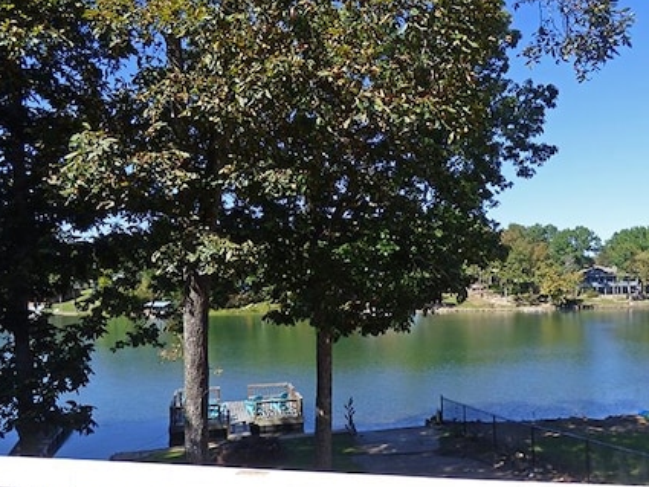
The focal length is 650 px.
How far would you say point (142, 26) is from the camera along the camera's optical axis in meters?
5.39

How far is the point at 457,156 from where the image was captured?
8.40 meters

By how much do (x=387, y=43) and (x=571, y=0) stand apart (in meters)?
1.52

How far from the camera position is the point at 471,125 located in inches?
232

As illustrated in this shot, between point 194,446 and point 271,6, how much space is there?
417 cm

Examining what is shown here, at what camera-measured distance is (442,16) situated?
15.5ft

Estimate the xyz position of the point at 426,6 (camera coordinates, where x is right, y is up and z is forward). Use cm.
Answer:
(74, 171, 475)

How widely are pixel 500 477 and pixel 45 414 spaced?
6035 millimetres

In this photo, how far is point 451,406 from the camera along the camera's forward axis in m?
14.7

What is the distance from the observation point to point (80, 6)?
18.5ft

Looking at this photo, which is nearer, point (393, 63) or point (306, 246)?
point (393, 63)

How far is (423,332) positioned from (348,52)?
4919 cm

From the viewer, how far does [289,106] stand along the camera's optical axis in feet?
17.5

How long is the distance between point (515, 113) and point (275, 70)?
6.80m

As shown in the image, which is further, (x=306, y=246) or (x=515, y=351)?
(x=515, y=351)

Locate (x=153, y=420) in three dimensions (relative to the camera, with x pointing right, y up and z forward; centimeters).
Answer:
(-537, -559, 2073)

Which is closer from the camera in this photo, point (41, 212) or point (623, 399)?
point (41, 212)

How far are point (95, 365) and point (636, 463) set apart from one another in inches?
1134

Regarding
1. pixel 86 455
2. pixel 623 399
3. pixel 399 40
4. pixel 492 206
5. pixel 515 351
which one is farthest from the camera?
pixel 515 351

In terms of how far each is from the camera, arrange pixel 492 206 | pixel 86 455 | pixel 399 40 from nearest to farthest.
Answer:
pixel 399 40 → pixel 492 206 → pixel 86 455

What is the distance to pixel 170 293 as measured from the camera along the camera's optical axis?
7.21m

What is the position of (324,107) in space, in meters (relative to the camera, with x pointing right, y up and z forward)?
(0.01, 1.10, 5.35)

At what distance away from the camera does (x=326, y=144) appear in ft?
19.7
